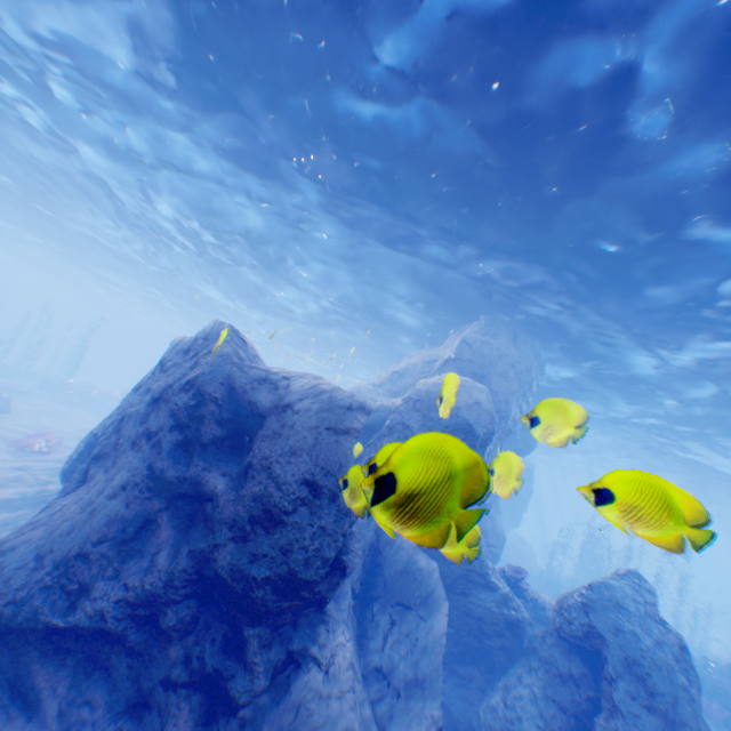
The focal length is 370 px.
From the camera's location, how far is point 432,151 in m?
8.89

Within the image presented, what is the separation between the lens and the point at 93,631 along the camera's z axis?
5262mm

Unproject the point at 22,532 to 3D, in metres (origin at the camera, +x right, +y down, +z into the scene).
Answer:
(-5.57, 2.72, 5.93)

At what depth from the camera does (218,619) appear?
18.2 feet

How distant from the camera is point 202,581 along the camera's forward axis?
18.4 ft

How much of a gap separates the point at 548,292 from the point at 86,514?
13.7m

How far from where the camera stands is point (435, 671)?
287 inches

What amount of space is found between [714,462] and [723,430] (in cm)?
763

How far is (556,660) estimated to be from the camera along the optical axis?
26.7 ft

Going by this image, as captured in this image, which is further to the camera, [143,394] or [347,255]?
[347,255]

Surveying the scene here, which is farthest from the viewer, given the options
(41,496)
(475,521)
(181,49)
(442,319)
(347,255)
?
(442,319)

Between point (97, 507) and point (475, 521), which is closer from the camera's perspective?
point (475, 521)

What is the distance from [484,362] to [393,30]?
1011cm

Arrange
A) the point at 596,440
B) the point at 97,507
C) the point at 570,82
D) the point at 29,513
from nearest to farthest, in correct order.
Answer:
the point at 97,507
the point at 570,82
the point at 29,513
the point at 596,440

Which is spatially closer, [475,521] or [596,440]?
[475,521]

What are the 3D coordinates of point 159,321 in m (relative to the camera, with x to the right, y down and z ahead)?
(-32.87, -7.01, 58.28)

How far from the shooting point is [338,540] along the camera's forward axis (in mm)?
5613

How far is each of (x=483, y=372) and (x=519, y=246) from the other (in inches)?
183

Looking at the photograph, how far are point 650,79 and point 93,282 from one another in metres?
56.0

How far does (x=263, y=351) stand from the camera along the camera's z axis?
158ft

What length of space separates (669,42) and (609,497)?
7297mm

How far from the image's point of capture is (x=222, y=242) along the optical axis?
62.1 ft

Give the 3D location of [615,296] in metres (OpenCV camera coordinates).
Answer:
(7.89, -2.18, 11.55)
